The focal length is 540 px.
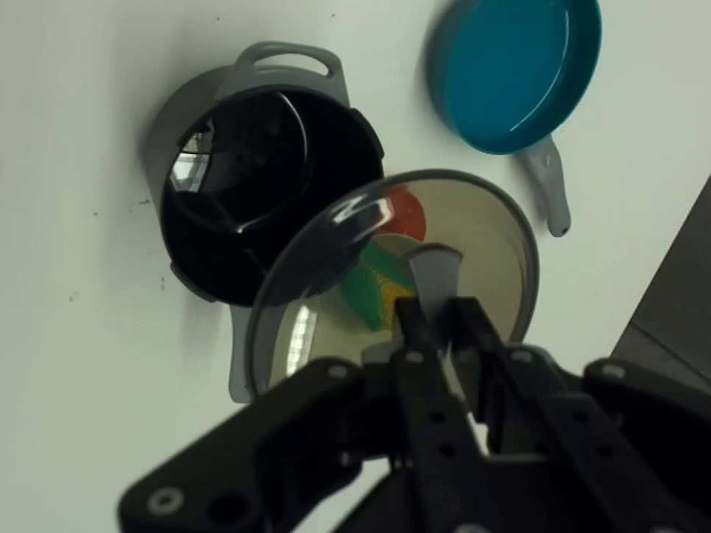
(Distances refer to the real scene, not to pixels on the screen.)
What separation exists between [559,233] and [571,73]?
0.398 feet

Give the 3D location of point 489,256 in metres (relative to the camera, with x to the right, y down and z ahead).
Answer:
(0.045, -0.003, 0.187)

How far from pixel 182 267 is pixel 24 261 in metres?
0.115

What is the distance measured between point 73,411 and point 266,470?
0.328 meters

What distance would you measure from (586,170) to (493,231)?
0.301 metres

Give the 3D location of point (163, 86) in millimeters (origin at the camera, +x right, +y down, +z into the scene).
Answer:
(-104, -97, 290)

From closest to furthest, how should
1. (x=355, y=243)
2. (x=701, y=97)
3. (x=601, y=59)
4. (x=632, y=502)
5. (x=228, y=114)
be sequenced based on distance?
(x=632, y=502), (x=355, y=243), (x=228, y=114), (x=601, y=59), (x=701, y=97)

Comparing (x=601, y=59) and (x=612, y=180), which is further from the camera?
(x=612, y=180)

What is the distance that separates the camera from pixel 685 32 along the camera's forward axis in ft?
1.367

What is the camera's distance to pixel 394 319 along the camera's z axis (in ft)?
0.529

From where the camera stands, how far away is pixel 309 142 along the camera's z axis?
328 millimetres

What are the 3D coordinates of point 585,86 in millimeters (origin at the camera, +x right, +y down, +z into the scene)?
(153, -120, 371)

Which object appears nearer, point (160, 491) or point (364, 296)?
point (160, 491)

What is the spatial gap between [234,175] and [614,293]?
1.302ft

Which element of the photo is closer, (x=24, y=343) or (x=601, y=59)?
(x=24, y=343)

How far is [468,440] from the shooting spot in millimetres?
93

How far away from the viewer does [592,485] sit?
8.1 cm

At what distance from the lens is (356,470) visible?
125 millimetres

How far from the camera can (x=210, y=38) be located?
0.944 ft

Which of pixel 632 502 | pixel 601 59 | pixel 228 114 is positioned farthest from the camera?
pixel 601 59

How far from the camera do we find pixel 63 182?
292 millimetres

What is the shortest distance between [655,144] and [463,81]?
8.17 inches

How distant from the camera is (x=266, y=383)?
0.609 ft
